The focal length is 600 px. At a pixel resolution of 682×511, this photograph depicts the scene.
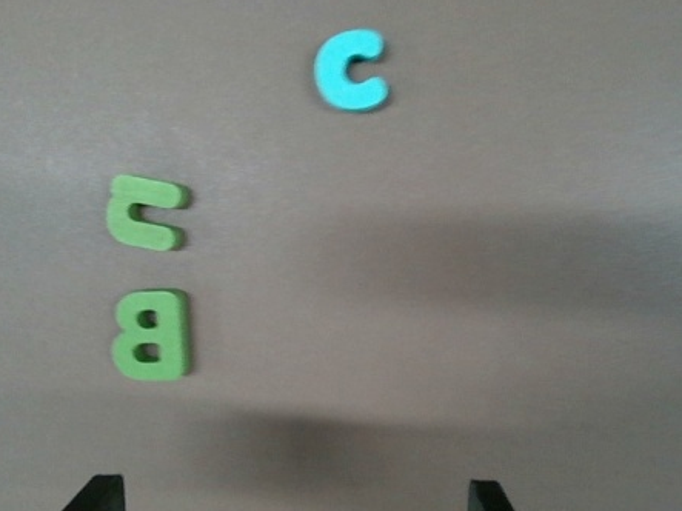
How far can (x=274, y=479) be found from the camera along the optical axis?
21.2 centimetres

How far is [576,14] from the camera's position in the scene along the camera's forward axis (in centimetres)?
19.5

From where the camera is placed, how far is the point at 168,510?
21.5 cm

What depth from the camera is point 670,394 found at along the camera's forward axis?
20.2 cm

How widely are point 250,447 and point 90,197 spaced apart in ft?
0.34

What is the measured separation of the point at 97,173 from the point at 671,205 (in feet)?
0.64

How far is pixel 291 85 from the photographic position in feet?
0.66

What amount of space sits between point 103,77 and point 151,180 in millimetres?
40

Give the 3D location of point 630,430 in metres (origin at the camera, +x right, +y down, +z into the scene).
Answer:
(0.100, 0.060, 0.203)

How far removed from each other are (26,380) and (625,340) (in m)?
0.21

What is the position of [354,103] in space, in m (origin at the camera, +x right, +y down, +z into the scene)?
(0.004, -0.048, 0.194)

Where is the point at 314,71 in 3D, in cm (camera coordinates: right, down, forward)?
(-0.9, -6.1, 20.1)

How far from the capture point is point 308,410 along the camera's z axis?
0.21m

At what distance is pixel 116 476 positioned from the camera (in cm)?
14.4

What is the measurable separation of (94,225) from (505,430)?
161 mm

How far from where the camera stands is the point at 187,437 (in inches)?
8.37

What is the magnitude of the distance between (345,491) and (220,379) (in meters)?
0.06

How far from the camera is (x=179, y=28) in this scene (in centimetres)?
20.2
